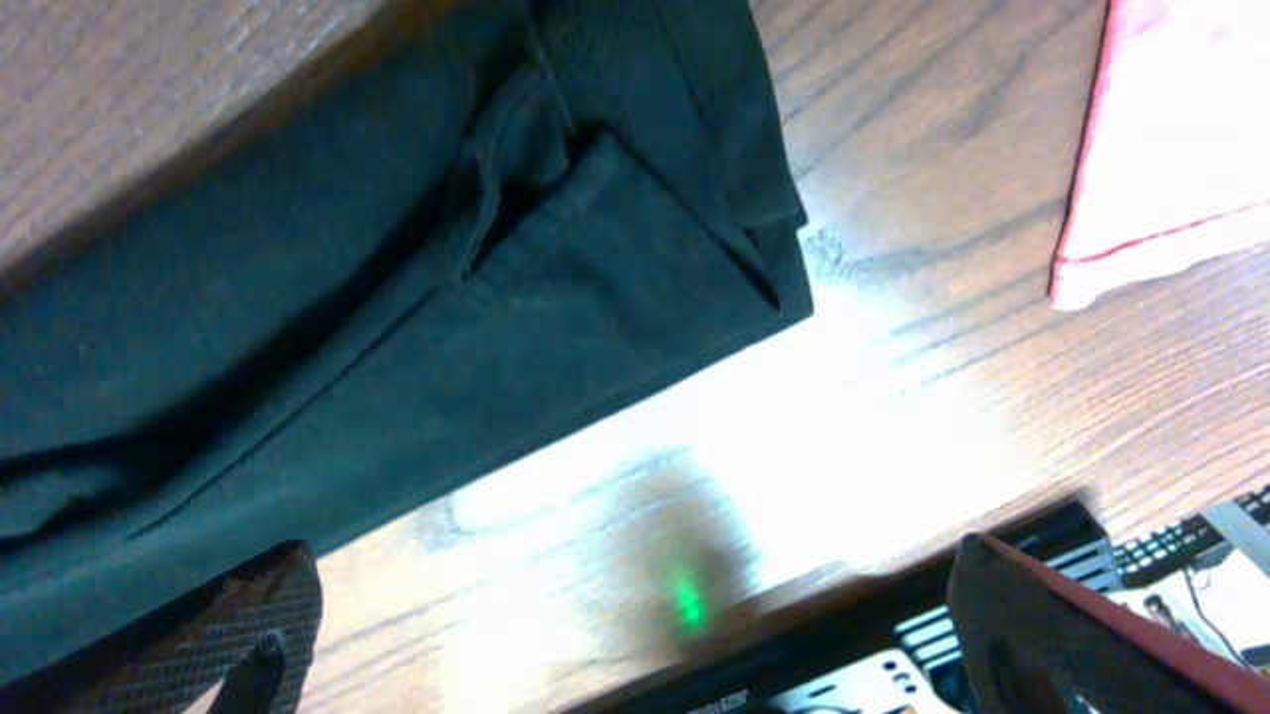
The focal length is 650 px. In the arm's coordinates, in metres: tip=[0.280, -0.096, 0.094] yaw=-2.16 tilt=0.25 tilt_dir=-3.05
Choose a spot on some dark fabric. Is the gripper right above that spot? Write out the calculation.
Dark fabric: at (497, 246)
Where the gripper would land: (571, 268)
Gap right in the image ~ -0.019 m
Gap up in the image ~ 0.009 m
Image right, in the arm's axes = (cos(yaw), sin(yaw)) = (cos(-2.16), sin(-2.16)) = (-0.556, -0.831)
Image up, in the arm's axes = (-sin(yaw), cos(yaw)) = (0.831, -0.556)
Move = gap right * image right + gap up * image up = -0.019 * (-0.556, -0.831) + 0.009 * (0.831, -0.556) = (0.018, 0.011) m
Goal = tip + move = (0.280, -0.096) + (0.018, 0.011) = (0.298, -0.085) m
Distance to move = sqrt(0.018**2 + 0.011**2) = 0.021 m
Lined up (within 0.02 m)? 0.021 >= 0.02, so no
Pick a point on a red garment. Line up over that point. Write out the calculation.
Red garment: at (1171, 191)
Where the gripper would land: (571, 268)
Gap right in the image ~ 0.182 m
Gap up in the image ~ 0.011 m
Image right, in the arm's axes = (cos(yaw), sin(yaw)) = (cos(-2.16), sin(-2.16)) = (-0.556, -0.831)
Image up, in the arm's axes = (-sin(yaw), cos(yaw)) = (0.831, -0.556)
Move = gap right * image right + gap up * image up = 0.182 * (-0.556, -0.831) + 0.011 * (0.831, -0.556) = (-0.092, -0.157) m
Goal = tip + move = (0.280, -0.096) + (-0.092, -0.157) = (0.188, -0.253) m
Distance to move = sqrt((-0.092)**2 + (-0.157)**2) = 0.182 m
Lined up before moving (within 0.02 m)? 0.182 >= 0.02, so no
